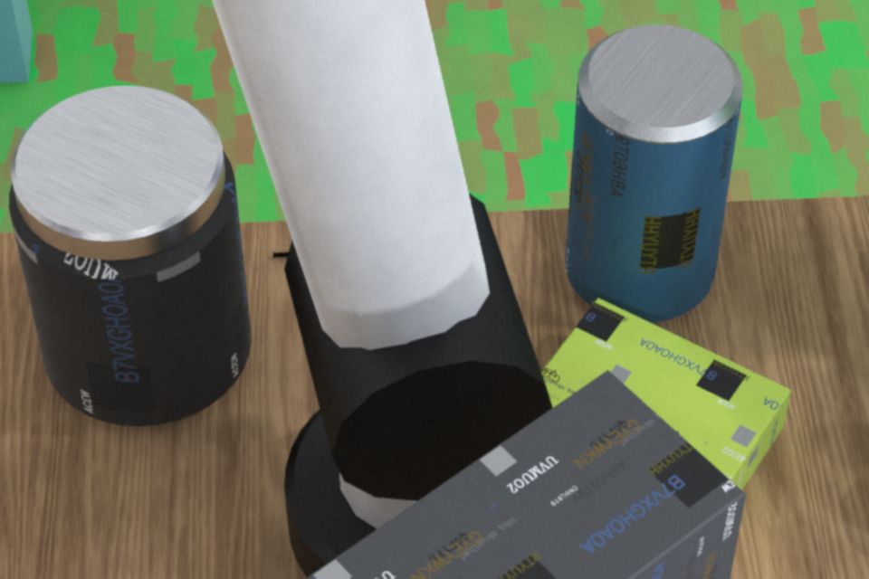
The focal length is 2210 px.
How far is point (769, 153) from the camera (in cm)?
230.9
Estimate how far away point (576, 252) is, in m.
0.945
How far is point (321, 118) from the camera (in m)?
0.660
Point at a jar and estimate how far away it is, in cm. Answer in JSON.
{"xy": [131, 254], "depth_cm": 83.8}
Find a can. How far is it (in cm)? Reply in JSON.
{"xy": [651, 169], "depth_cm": 87.7}
